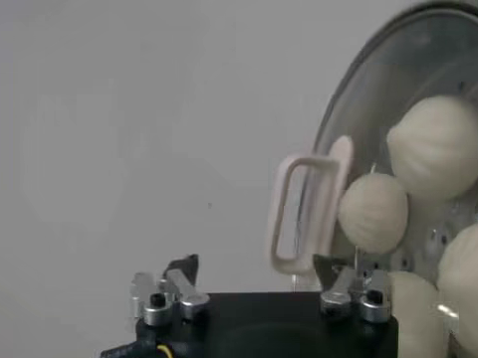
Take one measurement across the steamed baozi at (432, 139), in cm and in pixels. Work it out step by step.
True span ≈ 6.7 cm
Opposite edges: (406, 113), (474, 181)
Span in pixels = √((474 − 406)² + (181 − 113)²) = 96 px
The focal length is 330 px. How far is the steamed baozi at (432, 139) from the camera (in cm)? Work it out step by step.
Depth = focal length × true span / span in pixels = 330 × 6.7 / 96 = 23.0 cm
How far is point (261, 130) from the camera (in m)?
0.521
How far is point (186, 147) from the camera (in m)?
0.518
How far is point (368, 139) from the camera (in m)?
0.316
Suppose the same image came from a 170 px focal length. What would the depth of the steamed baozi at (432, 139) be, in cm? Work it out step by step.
Depth = focal length × true span / span in pixels = 170 × 6.7 / 96 = 11.9 cm
